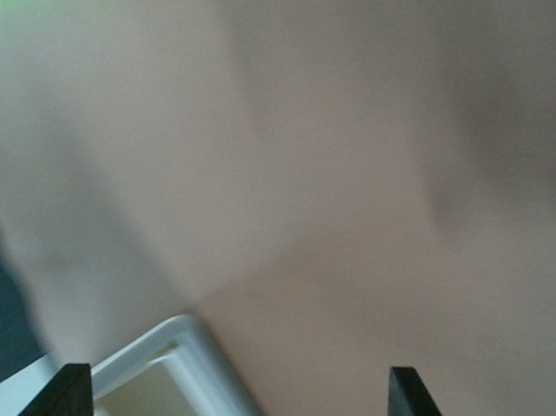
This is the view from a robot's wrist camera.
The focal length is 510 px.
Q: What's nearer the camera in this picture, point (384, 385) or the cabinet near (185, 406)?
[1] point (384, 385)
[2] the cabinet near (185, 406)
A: 1
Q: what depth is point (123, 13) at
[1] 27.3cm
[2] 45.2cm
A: 1
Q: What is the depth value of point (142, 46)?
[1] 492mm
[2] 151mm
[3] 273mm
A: 3
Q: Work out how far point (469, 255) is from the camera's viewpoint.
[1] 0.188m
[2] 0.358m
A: 1
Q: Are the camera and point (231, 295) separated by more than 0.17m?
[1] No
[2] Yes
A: 2
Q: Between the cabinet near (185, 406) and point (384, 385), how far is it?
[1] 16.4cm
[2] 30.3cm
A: 1
